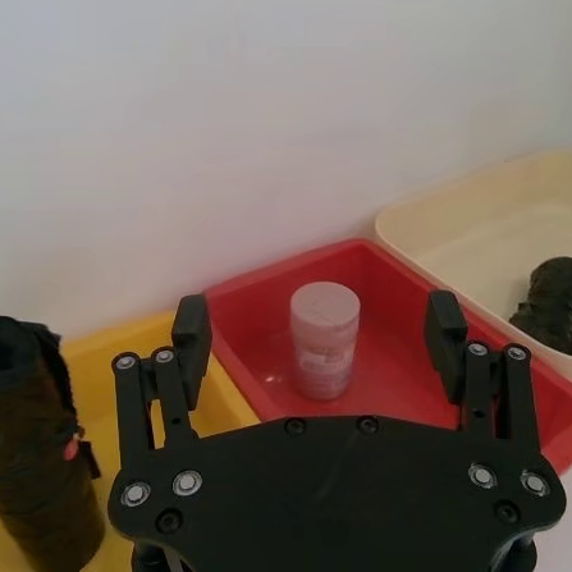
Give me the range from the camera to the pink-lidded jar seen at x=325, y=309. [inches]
The estimated depth of the pink-lidded jar seen at x=325, y=309 from the camera is 14.0 inches.
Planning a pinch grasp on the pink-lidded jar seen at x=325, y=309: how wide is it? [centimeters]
A grasp on the pink-lidded jar seen at x=325, y=309 requires a jaw opening of about 4.4 centimeters.
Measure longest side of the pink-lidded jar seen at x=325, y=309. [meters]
At full length, the pink-lidded jar seen at x=325, y=309 measures close to 0.091 meters.
